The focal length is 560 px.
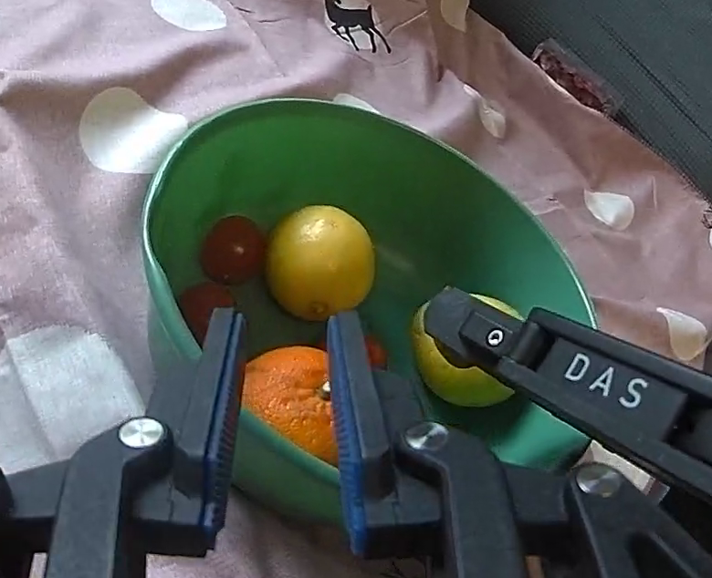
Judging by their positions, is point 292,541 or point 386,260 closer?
point 292,541

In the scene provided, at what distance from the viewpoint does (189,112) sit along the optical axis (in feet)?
1.045

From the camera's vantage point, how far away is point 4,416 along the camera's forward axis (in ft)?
0.557

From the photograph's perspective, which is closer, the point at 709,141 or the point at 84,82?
the point at 84,82

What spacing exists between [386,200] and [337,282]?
0.075 metres

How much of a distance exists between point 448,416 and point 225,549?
0.461 ft

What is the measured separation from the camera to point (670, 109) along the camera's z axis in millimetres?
605

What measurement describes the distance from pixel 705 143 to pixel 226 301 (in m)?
0.638

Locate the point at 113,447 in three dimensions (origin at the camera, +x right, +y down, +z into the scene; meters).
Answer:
(-0.034, 0.024, 0.075)

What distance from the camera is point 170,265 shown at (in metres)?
0.236

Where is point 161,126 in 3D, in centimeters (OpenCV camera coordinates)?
(-11.3, -9.3, 30.1)

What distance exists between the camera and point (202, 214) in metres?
0.254

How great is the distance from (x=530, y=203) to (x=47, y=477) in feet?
1.571

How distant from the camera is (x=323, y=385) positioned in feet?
0.633

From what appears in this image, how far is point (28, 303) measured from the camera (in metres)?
0.186

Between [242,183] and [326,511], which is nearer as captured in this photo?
[326,511]

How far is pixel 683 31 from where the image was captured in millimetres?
611
